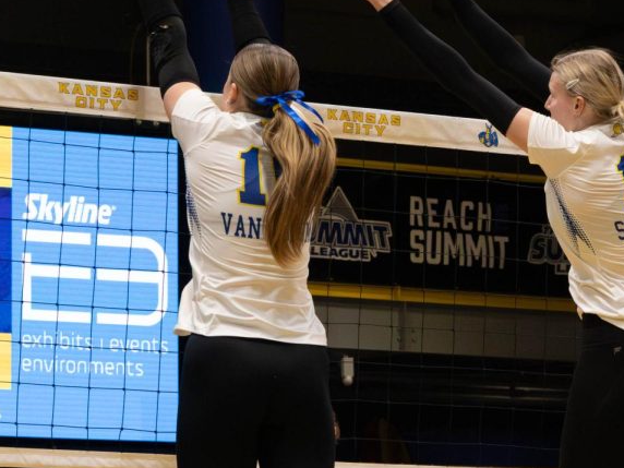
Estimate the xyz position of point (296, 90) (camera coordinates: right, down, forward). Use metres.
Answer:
(-0.04, -0.39, 9.54)

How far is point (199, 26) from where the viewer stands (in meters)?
23.2

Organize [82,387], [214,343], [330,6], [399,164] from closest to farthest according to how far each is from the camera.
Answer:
[214,343] → [82,387] → [399,164] → [330,6]

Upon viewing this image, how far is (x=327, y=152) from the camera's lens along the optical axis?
922 centimetres

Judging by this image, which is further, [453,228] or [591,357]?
[453,228]

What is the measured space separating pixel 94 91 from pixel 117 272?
11577mm

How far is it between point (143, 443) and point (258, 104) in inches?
570

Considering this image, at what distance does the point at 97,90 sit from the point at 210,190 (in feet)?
10.6

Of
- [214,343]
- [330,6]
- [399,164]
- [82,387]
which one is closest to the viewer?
[214,343]

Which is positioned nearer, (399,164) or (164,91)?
(164,91)

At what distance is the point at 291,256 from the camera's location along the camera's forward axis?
30.3 feet

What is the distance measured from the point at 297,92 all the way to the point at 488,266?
20.6 meters

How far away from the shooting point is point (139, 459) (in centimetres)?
1267

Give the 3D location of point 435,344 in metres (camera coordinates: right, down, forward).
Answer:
(1.09, 0.97, 30.77)

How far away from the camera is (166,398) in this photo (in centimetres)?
2393

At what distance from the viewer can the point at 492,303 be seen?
2995cm

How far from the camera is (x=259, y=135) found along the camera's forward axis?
9.34 meters

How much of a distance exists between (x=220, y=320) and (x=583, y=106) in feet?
5.09

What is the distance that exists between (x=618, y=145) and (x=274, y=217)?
1.35 m

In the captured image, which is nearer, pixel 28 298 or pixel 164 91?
pixel 164 91

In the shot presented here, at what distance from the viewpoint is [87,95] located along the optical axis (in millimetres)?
12488

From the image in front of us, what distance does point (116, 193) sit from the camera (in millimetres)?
24264

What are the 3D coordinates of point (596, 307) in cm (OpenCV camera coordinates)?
(81, 21, 999)
